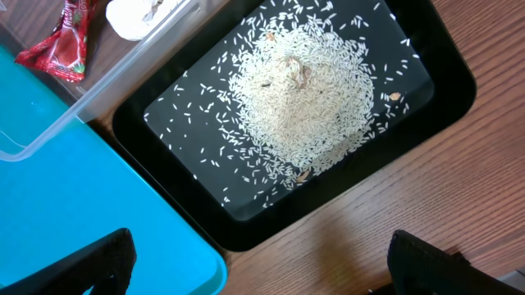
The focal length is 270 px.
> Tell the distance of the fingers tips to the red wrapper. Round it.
That's about 27cm.
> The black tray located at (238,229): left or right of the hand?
Going by the photo, left.
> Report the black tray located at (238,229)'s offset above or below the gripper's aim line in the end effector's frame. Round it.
You'd move 14cm down.
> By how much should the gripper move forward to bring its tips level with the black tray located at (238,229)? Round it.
Roughly 16cm.
